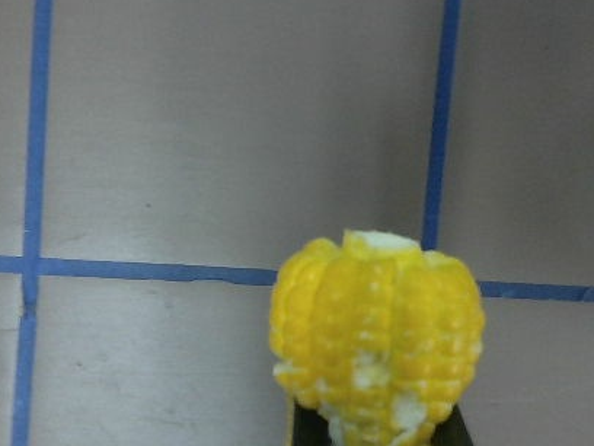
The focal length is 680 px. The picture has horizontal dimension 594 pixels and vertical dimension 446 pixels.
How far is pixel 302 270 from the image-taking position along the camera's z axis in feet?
0.505

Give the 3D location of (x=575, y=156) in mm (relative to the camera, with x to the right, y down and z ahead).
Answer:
(176, -42, 419)

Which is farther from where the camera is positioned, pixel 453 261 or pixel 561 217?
pixel 561 217

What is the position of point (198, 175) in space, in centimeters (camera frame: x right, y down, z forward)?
(-5.9, -2.9, 40.7)

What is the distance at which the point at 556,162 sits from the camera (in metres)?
0.418

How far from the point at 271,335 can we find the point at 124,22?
0.971 feet

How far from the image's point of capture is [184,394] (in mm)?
422

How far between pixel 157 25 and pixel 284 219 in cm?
13.7

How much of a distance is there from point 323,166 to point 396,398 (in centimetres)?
27.9

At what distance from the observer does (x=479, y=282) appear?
1.392ft

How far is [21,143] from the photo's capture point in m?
0.399

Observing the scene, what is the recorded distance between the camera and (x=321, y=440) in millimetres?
140

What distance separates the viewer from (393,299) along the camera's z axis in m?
0.143

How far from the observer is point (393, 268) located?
14.7 centimetres

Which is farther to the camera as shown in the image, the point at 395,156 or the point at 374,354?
the point at 395,156

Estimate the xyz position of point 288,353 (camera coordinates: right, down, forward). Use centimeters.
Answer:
(-0.2, 2.8, 14.8)

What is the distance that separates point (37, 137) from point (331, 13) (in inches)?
7.42

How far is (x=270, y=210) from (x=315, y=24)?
11.6 cm

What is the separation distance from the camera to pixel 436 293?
0.143 metres

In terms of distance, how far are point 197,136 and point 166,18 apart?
0.233 feet

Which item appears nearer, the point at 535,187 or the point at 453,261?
the point at 453,261
